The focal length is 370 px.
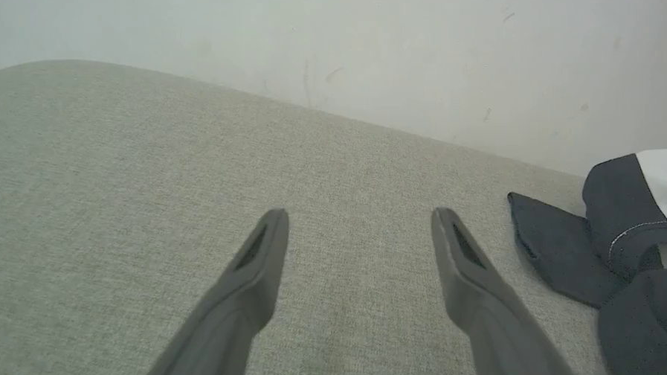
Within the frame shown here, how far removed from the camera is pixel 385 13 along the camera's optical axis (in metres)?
0.442

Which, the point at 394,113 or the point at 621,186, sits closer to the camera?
the point at 621,186

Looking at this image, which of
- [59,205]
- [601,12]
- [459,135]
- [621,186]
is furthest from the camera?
[459,135]

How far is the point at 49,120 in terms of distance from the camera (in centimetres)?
28.2

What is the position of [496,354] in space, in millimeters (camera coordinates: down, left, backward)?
(29, -28, -63)

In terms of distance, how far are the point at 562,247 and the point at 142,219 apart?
27.0 centimetres

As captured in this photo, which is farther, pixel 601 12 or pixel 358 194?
pixel 601 12

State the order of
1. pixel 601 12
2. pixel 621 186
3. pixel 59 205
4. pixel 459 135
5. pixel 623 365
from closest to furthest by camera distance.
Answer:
pixel 623 365, pixel 59 205, pixel 621 186, pixel 601 12, pixel 459 135

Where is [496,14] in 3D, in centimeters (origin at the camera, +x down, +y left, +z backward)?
(-21.2, -19.8, -42.1)

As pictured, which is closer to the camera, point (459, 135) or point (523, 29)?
point (523, 29)

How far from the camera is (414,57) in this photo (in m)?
0.470

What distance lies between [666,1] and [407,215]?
43.8 centimetres

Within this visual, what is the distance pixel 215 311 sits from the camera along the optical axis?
0.074m

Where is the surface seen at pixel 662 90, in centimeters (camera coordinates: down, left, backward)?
(-13.1, -44.7, -44.2)

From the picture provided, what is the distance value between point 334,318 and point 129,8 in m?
0.498

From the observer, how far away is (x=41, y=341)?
162mm

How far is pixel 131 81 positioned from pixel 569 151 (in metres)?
0.574

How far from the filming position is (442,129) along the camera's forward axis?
53.0cm

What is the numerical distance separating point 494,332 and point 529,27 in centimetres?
47.3

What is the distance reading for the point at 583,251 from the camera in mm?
250

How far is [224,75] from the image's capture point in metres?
0.528

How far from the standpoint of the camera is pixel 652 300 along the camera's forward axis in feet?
0.630

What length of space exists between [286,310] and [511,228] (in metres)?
0.170
